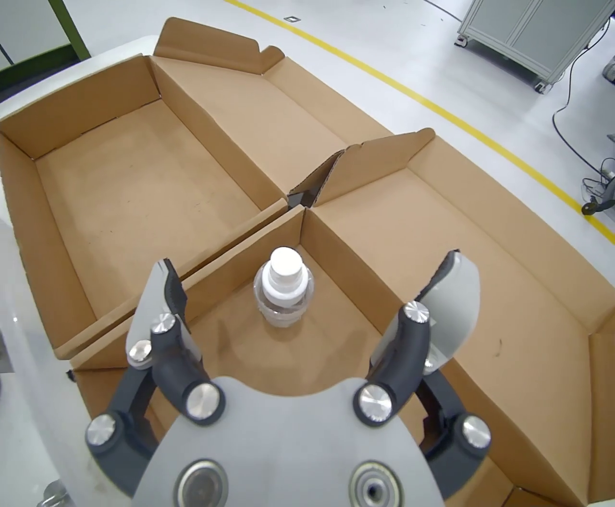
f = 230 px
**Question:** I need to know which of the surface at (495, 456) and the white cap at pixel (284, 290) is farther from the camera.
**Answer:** the surface at (495, 456)

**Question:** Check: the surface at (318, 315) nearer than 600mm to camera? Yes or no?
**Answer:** yes

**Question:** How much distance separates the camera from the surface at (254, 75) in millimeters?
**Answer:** about 408mm

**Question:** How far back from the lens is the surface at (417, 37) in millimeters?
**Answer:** about 1815mm

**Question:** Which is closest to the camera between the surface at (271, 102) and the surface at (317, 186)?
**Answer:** the surface at (317, 186)

